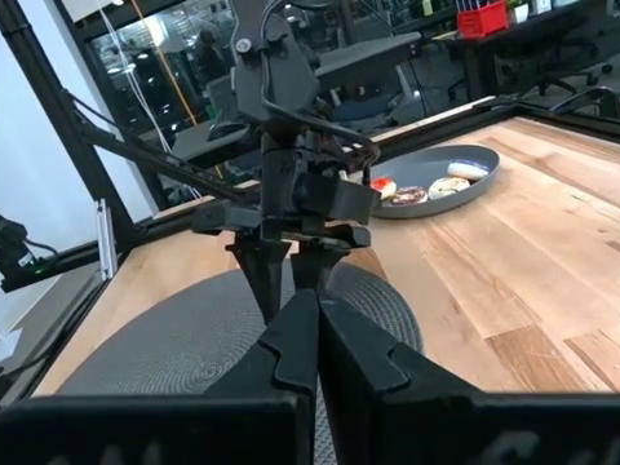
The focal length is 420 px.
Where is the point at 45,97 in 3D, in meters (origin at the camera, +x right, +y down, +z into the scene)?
(-0.430, -0.220, 0.649)

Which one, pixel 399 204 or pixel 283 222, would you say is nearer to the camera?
pixel 283 222

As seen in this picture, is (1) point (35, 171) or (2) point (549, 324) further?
(1) point (35, 171)

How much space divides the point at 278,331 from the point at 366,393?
0.021 m

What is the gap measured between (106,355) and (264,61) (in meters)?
0.353

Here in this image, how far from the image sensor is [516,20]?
2.197 metres

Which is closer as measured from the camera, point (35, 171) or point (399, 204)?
point (399, 204)

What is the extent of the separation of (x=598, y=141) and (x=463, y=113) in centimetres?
28.9

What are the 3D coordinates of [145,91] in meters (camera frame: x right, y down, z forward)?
(-1.452, -1.245, 3.589)

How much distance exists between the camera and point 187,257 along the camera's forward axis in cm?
63.5

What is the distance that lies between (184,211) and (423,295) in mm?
557

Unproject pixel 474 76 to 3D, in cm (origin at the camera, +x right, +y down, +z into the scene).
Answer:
(106.8, -101.7, 282.1)

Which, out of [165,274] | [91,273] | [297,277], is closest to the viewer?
[297,277]

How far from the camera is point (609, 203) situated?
0.420 m

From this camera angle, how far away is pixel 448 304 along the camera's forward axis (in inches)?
14.12

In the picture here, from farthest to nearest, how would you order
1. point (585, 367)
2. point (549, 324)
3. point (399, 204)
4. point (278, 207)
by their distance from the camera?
1. point (399, 204)
2. point (278, 207)
3. point (549, 324)
4. point (585, 367)

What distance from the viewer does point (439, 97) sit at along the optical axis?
3.378 meters

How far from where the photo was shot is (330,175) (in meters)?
0.357

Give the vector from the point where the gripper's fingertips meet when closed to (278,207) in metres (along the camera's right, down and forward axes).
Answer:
(-0.030, -0.040, 0.246)

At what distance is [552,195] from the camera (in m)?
0.465

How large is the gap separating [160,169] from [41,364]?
0.387 m

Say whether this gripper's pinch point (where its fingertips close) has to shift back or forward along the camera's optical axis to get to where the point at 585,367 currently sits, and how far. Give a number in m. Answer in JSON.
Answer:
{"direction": "forward", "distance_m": 0.159}

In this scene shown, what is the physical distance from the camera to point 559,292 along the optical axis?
0.333 m

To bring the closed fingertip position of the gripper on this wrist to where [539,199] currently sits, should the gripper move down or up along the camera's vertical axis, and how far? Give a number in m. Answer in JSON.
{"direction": "up", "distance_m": 0.055}

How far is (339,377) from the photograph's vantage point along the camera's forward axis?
7.9cm

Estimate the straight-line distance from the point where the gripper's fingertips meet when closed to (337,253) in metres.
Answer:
0.284

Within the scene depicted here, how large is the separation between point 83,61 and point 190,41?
0.934 metres
